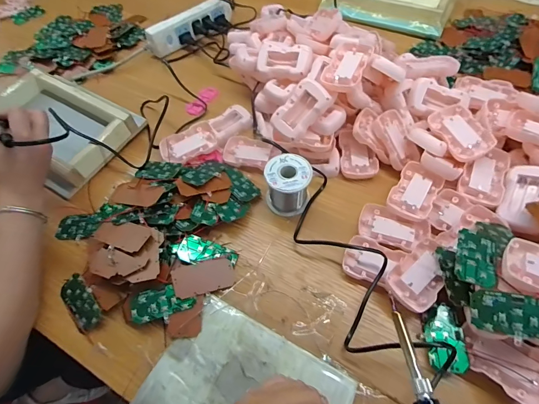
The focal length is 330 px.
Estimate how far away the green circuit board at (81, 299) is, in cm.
40.5
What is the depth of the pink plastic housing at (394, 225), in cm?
43.4
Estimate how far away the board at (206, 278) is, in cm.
41.4
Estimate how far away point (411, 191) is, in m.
0.439
